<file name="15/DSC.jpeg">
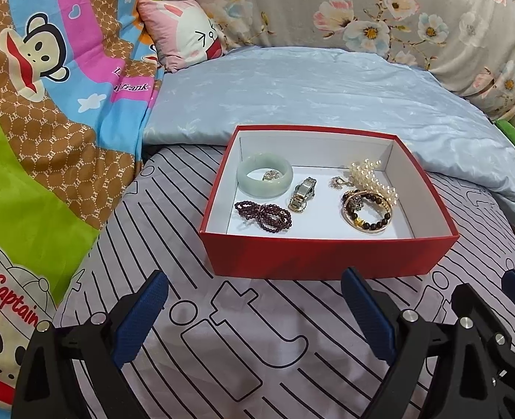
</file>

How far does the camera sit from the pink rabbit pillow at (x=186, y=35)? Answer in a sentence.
I'd say 24.6 in.
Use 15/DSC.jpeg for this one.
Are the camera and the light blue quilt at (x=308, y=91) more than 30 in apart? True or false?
false
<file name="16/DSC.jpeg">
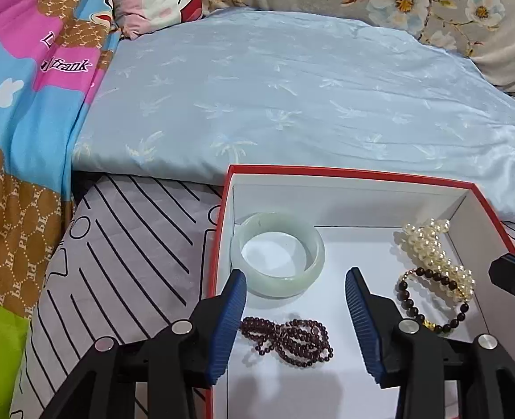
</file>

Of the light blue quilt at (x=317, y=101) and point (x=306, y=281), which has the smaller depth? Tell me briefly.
Point (x=306, y=281).
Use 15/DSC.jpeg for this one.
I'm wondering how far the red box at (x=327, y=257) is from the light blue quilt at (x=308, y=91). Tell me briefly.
Roughly 16.9 in in a straight line.
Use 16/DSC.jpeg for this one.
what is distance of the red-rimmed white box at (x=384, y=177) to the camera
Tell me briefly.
Estimated at 8.0 in.
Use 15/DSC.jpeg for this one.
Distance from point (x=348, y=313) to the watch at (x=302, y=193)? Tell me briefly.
Roughly 5.7 in.
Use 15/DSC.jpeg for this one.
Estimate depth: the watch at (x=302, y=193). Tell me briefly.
Estimated at 10.5 in.
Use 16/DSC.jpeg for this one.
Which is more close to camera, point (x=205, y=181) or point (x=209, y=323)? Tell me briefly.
point (x=209, y=323)
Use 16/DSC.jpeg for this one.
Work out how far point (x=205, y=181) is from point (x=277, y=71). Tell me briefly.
About 10.0 in, straight-line.
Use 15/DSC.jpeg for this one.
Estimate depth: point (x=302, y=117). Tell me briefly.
Roughly 14.3 in from the viewpoint.
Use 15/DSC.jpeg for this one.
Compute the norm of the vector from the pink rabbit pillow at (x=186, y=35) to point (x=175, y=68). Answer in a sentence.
They're about 5.6 in apart.
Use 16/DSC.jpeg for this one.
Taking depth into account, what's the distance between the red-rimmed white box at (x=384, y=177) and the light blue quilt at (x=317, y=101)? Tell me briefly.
Close to 7.0 in.
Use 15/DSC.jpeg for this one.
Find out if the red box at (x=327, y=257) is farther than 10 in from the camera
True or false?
false
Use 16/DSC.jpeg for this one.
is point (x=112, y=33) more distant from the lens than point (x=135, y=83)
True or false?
true
